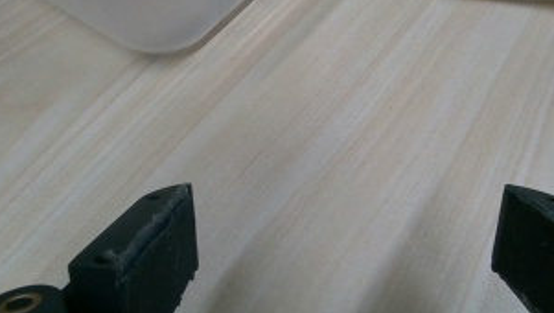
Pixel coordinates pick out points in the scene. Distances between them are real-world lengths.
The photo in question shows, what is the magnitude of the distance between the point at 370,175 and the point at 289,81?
4.9cm

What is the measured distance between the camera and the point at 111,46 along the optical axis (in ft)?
0.542

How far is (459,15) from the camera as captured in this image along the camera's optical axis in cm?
17.5

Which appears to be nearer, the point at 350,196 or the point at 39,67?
the point at 350,196

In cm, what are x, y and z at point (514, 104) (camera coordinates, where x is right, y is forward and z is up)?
(9.3, 15.1, 2.1)

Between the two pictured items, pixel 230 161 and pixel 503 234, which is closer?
pixel 503 234

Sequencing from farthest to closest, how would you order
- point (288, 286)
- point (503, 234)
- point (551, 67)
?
point (551, 67) → point (288, 286) → point (503, 234)

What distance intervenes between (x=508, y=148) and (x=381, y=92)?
51 millimetres

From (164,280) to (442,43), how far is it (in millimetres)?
147

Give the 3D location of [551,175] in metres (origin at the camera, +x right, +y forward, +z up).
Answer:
(0.098, 0.135, -0.007)

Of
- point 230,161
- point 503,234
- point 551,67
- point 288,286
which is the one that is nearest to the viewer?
point 503,234

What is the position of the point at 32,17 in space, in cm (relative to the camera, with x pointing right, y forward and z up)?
(-9.8, 17.3, 5.6)

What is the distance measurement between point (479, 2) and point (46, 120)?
0.607 ft

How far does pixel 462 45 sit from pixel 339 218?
3.81 inches

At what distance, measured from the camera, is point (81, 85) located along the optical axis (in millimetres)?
156

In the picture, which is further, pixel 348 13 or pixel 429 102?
pixel 348 13

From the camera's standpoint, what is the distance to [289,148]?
0.465 ft

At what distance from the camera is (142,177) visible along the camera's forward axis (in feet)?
0.449

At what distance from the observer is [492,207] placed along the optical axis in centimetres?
12.9

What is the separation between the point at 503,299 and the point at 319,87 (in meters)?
0.097

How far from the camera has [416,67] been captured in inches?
6.30

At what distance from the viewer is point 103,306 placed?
63mm

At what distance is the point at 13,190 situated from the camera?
0.135m
